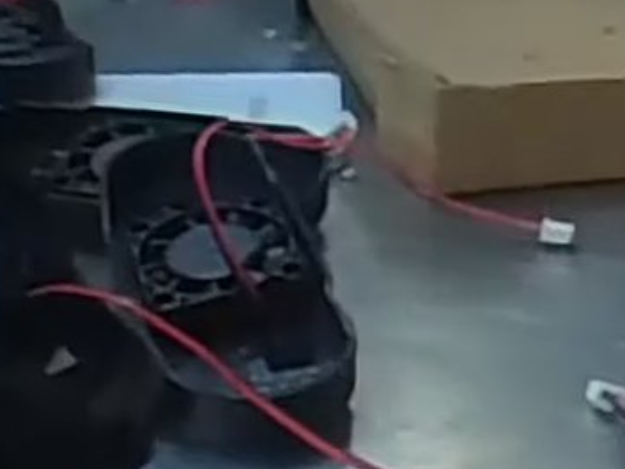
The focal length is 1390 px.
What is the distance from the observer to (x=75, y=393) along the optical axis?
0.319 m

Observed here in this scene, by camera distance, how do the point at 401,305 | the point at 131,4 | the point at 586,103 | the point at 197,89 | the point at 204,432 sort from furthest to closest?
the point at 131,4 > the point at 197,89 > the point at 586,103 > the point at 401,305 > the point at 204,432

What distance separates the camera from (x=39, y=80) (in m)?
0.479

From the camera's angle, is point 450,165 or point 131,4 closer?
point 450,165

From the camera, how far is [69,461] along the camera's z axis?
1.004ft

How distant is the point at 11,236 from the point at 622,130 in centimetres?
19.1

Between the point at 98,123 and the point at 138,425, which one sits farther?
the point at 98,123

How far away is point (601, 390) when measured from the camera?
1.039 feet

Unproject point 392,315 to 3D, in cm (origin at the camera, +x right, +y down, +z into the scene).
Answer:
(2.0, 2.1, 36.0)

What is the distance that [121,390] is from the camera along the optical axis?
322 mm

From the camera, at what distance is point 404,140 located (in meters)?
0.439

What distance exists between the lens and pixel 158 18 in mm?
647

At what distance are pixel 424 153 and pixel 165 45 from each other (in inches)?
9.98

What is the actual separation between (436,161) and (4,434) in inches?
6.70

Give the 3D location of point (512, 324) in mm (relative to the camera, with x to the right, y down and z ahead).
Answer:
(50, 23, 358)

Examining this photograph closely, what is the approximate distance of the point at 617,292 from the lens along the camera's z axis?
374 mm

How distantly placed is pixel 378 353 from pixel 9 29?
0.245 meters

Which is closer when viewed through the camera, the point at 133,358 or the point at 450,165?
the point at 133,358

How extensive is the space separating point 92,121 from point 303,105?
0.301 feet

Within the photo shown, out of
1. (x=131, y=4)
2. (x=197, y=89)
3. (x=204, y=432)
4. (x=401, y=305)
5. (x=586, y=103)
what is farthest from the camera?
(x=131, y=4)

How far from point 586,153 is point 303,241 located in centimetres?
12.0

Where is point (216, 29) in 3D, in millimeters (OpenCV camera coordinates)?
(-44, -95, 647)

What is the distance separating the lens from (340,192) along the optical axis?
432mm
